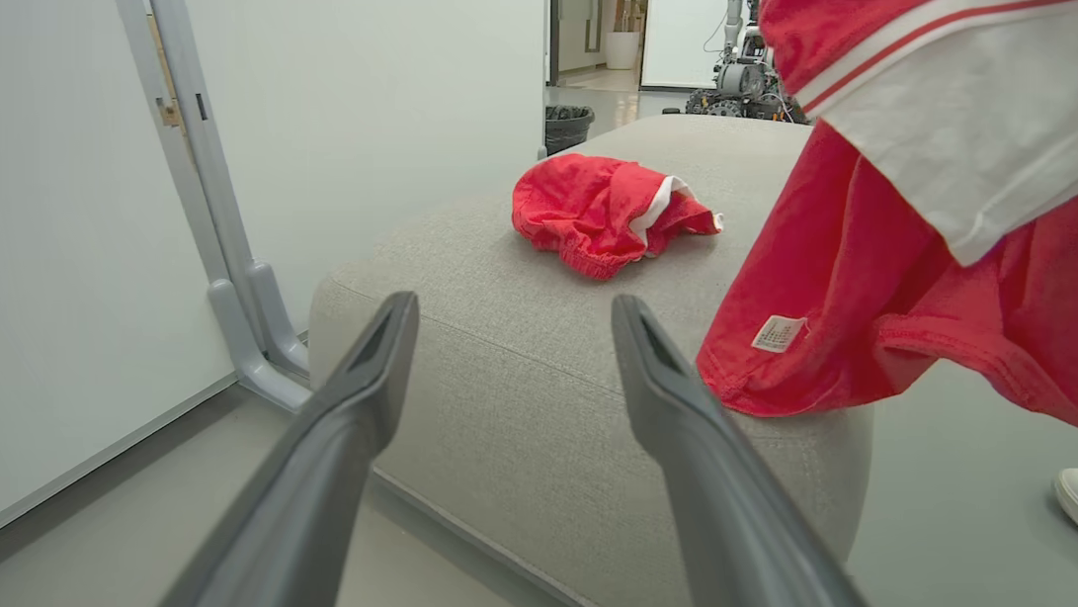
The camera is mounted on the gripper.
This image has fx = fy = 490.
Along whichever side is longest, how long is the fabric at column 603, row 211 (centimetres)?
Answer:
17.0 centimetres
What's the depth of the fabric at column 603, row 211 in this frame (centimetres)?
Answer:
44.9 centimetres
